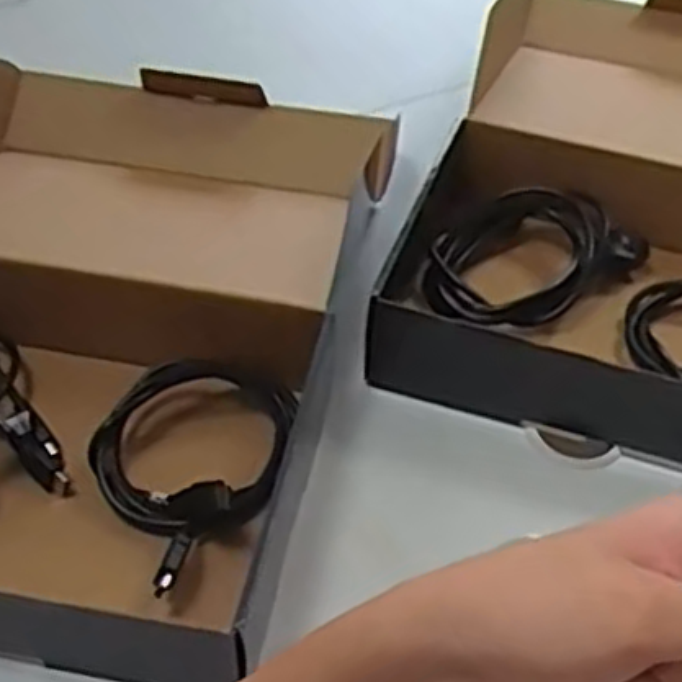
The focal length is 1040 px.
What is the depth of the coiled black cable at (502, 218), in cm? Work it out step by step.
Edges: (430, 309), (604, 210)
Actual span ≈ 15.1 cm
Span in pixels = √((604 − 430)² + (309 − 210)²) = 200 px
Depth = focal length × actual span ÷ span in pixels = 1040 × 15.1 ÷ 200 = 78.5 cm
